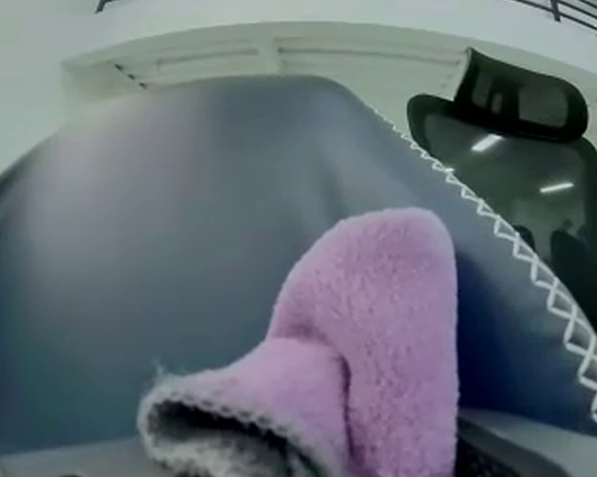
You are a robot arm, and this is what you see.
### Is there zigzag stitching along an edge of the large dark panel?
Yes, white zigzag stitching runs along its right edge.

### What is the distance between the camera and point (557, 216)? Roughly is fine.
I'd estimate 40 cm.

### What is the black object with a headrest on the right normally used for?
Sitting on

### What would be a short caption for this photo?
Fuzzy pink-purple fabric item before a blue-grey panel

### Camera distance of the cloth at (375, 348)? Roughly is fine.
Close to 7 cm.

